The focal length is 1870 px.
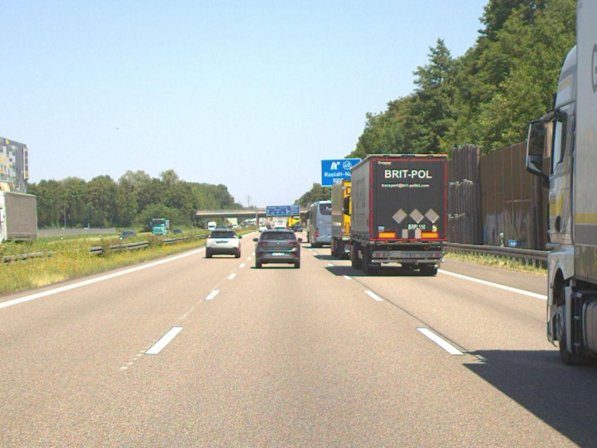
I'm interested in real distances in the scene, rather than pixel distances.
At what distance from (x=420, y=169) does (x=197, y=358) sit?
39.3 metres

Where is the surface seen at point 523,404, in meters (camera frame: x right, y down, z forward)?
(1.91, 1.52, 15.84)

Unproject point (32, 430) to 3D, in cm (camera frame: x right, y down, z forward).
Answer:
(-196, 151, 1374)

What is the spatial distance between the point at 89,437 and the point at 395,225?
46.5 meters

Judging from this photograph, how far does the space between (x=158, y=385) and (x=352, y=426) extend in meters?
3.91

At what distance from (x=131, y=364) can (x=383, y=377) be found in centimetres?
298

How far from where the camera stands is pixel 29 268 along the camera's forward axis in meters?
48.8

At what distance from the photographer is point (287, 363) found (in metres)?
20.3

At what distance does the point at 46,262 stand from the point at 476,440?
1623 inches

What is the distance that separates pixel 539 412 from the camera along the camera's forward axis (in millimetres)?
15217

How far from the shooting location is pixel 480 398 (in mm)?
16483

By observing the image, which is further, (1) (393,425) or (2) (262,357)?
(2) (262,357)

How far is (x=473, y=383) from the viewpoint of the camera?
18.2m

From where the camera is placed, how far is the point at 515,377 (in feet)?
61.2

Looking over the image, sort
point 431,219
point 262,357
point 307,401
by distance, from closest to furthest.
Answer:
point 307,401 → point 262,357 → point 431,219

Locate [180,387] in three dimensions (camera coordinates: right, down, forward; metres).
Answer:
(-1.11, 1.52, 17.45)

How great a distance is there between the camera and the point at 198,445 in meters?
12.9

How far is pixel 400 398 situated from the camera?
16.5 meters

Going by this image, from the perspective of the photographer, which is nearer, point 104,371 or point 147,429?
point 147,429

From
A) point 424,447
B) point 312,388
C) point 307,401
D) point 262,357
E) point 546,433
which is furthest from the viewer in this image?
point 262,357

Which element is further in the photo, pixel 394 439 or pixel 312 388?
pixel 312 388

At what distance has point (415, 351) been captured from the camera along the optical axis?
22533mm

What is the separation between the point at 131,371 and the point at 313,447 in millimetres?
6616
